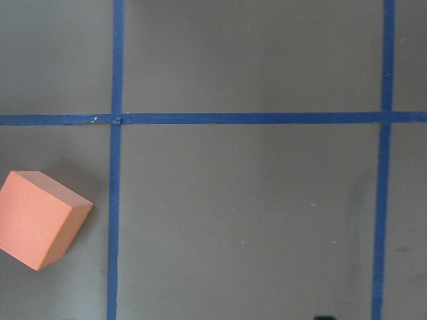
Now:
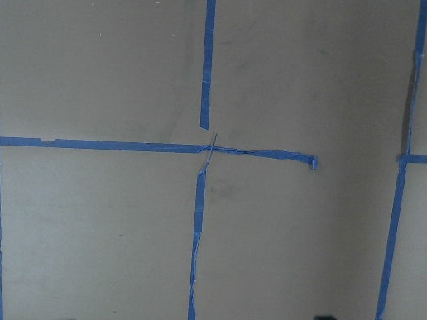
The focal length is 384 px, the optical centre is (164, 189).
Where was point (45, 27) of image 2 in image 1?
[176, 235]
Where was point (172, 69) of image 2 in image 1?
[333, 281]
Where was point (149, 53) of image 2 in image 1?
[303, 263]
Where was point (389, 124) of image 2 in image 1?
out of view
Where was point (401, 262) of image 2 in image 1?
out of view
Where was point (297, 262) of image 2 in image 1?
out of view
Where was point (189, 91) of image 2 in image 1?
[355, 307]
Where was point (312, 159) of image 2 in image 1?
out of view
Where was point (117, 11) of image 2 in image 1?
[264, 216]
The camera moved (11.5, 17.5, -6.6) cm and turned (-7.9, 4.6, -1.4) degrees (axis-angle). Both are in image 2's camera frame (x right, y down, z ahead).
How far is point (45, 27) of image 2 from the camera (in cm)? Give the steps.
In image 1: (176, 235)
Lens distortion: small
Without the rotation = (176, 235) rotated by (7.9, -4.6, 1.4) degrees = (145, 182)
Shift in y = 182 - 27 = 155 px
Pixels from centre = 182 - 189 = -7 px
Depth = (focal length × move down - pixels from centre × move ahead) / shift = (384 × 17.5 - (-7) × (-6.6)) / 155 = (6720 - 46.2) / 155 = 6673.8 / 155 = 43.1 cm
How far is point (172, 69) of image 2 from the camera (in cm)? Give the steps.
In image 1: (333, 281)
Lens distortion: small
Without the rotation = (333, 281) rotated by (7.9, -4.6, 1.4) degrees = (292, 228)
Shift in y = 228 - 69 = 159 px
Pixels from centre = 228 - 189 = 39 px
Depth = (focal length × move down - pixels from centre × move ahead) / shift = (384 × 17.5 - 39 × (-6.6)) / 159 = (6720 - (-257.4)) / 159 = 6977.4 / 159 = 43.9 cm
